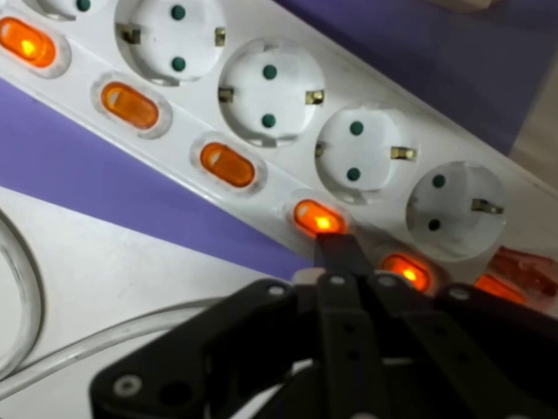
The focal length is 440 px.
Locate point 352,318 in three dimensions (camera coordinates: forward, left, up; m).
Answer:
(0.102, -0.017, -0.025)

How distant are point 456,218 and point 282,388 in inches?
5.17

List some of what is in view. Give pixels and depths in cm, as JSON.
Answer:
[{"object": "lit switch", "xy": [317, 217], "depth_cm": 17.2}, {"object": "purple sheet", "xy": [70, 160], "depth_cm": 19.9}, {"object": "power strip", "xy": [545, 217], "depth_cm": 17.7}]

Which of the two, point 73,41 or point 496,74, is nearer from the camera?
point 73,41

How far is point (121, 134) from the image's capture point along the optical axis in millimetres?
163

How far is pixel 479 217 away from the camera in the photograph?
18.7 cm

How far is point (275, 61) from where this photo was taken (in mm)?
175

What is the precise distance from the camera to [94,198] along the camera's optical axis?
0.203 metres

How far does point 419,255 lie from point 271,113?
82 millimetres

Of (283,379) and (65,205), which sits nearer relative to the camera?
(283,379)

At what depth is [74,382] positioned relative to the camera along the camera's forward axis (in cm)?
22.2

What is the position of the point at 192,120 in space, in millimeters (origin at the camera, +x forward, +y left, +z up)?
(163, 32, 33)

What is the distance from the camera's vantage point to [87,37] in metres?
0.155

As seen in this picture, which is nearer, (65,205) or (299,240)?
(299,240)

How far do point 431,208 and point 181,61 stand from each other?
121mm

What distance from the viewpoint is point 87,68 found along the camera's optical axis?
15.7cm

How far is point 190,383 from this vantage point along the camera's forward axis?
0.285ft

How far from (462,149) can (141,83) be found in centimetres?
12.2
